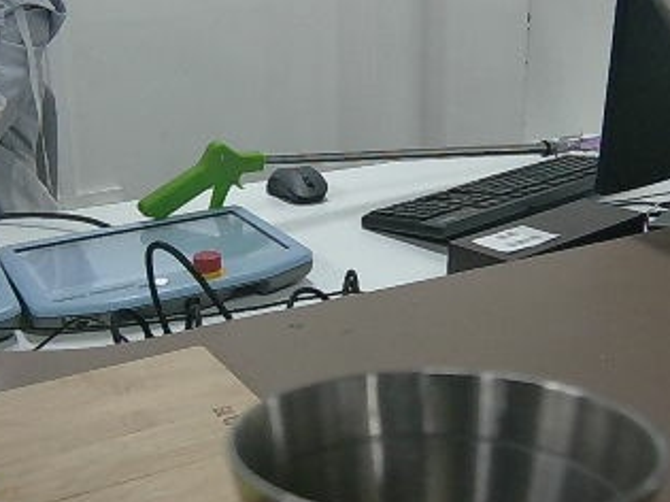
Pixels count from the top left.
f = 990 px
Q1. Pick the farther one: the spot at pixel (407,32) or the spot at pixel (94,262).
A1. the spot at pixel (407,32)

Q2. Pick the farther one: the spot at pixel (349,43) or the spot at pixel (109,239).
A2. the spot at pixel (349,43)

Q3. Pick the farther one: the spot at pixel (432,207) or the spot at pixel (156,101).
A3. the spot at pixel (156,101)

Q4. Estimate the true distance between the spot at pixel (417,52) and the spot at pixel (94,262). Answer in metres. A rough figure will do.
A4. approximately 1.8 metres

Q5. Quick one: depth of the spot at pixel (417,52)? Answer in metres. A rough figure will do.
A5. approximately 2.7 metres

